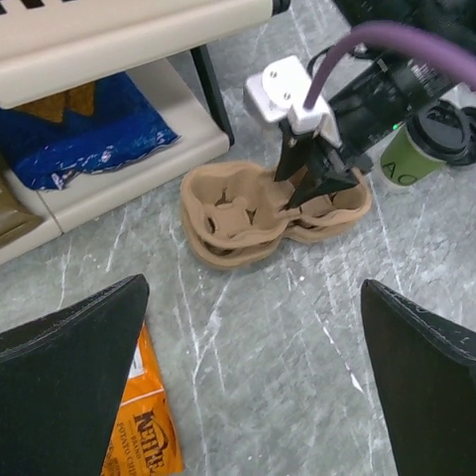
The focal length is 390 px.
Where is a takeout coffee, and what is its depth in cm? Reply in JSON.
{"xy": [416, 150], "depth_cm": 50.1}
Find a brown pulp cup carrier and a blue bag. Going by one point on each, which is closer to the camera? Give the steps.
Brown pulp cup carrier: at (239, 218), depth ~ 45.2 cm
Blue bag: at (70, 130), depth ~ 41.1 cm
Depths: 41.1 < 45.2
Closer: blue bag
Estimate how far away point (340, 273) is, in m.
0.510
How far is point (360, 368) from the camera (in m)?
0.469
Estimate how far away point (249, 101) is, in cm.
27.8
